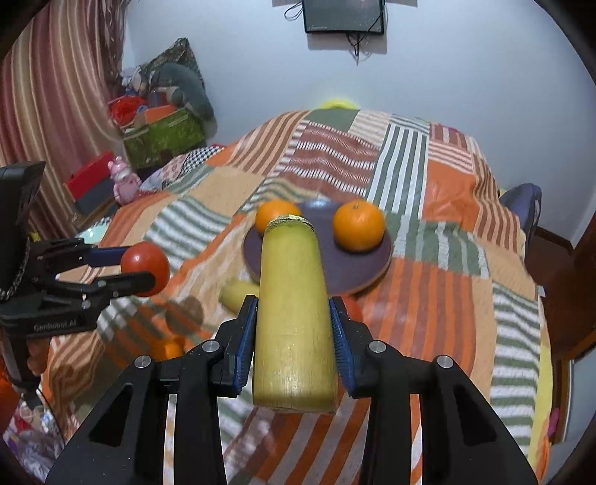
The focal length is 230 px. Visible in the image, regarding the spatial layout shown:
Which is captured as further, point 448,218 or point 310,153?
point 310,153

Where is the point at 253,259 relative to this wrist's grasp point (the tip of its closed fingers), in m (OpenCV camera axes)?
(-0.047, -0.021, 0.151)

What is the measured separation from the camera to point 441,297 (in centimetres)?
22.0

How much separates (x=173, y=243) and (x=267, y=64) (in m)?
1.254

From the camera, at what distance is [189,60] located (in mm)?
1043

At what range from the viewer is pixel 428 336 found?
0.617 ft

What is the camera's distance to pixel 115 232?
1.094 ft

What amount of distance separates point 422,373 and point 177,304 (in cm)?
26.9

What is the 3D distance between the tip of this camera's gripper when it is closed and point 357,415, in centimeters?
11.1

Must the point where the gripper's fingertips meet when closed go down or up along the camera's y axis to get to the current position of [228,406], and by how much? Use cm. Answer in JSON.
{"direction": "down", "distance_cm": 10.1}

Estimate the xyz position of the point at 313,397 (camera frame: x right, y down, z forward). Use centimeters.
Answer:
(0.8, 5.2, 6.8)

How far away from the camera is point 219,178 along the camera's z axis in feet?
1.441

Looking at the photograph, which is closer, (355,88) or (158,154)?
(355,88)

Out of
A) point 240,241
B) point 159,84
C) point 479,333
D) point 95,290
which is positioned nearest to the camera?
point 95,290

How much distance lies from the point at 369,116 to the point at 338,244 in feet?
1.330

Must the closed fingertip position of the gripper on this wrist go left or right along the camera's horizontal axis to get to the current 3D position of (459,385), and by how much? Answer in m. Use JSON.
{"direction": "right", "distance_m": 0.054}

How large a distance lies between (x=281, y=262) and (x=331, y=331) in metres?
0.044

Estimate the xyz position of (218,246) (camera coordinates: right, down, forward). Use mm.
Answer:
(-106, -2, 323)

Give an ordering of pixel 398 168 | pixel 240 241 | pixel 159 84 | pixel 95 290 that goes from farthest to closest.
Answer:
pixel 159 84
pixel 398 168
pixel 240 241
pixel 95 290

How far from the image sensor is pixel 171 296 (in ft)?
0.869

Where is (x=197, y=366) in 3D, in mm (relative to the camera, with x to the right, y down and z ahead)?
(-31, 40, 66)

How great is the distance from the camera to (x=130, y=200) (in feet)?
2.600

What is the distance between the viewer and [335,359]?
0.085 metres

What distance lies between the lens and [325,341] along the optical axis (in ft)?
0.286

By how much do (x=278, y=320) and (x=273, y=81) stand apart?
1.414 meters

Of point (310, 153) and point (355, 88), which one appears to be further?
point (355, 88)

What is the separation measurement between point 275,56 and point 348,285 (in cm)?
134.3
